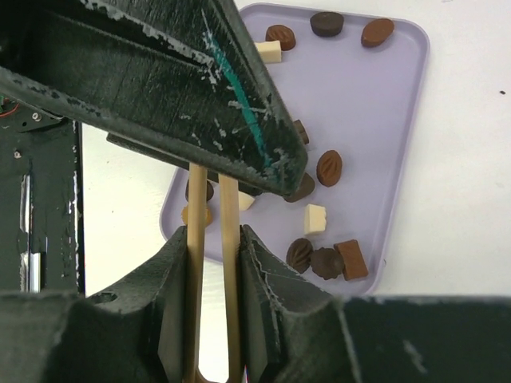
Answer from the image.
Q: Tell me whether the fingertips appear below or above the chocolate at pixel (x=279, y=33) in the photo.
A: below
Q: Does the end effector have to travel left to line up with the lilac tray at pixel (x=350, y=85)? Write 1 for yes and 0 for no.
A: 0
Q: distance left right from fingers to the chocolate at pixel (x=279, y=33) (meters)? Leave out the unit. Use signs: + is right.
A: 0.072
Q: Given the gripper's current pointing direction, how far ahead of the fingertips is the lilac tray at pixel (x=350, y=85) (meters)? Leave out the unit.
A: 0.244
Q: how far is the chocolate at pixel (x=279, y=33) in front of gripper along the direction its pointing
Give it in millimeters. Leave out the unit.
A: 307
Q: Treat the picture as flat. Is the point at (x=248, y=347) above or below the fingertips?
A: below
